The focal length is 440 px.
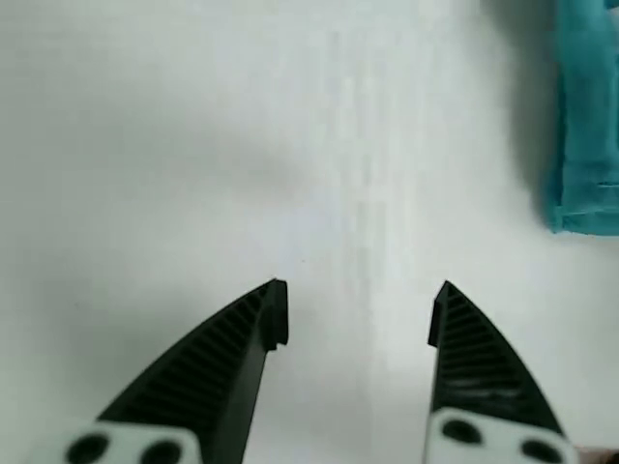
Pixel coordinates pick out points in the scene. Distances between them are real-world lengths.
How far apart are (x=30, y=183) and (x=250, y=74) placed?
3.88 inches

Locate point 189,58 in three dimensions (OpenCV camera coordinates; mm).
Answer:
(-39, -60, 157)

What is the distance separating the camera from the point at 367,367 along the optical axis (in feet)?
0.66

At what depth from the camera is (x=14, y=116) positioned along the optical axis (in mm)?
167

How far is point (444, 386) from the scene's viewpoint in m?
0.09

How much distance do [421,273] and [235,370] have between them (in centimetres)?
11.0

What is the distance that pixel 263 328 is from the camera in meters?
0.12

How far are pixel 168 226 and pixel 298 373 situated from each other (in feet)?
0.29

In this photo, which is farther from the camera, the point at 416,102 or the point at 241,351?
the point at 416,102

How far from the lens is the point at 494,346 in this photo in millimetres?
96

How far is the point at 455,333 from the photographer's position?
102 millimetres

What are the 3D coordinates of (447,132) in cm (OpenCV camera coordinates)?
(5.5, -3.5, 16.3)

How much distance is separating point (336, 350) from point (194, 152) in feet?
0.34

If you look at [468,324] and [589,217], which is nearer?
[468,324]

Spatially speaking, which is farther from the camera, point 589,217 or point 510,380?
point 589,217

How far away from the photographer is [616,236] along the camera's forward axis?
0.538ft

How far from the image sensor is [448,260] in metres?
0.18

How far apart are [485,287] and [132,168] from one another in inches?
5.93

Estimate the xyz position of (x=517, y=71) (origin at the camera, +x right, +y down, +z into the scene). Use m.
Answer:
(0.076, -0.054, 0.154)

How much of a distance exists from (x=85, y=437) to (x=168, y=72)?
0.413 ft

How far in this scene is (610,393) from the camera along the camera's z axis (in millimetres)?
201
